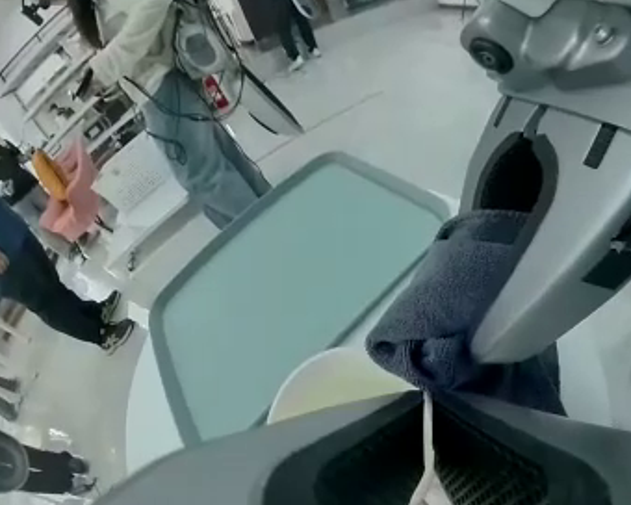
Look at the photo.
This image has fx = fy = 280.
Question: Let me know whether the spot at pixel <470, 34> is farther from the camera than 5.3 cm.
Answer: yes

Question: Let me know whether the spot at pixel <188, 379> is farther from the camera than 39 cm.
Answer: no

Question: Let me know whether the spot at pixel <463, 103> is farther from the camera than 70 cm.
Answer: yes

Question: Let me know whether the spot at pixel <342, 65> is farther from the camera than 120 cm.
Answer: yes

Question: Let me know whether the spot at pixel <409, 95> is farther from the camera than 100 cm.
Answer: yes

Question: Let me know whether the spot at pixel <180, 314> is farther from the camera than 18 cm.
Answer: yes

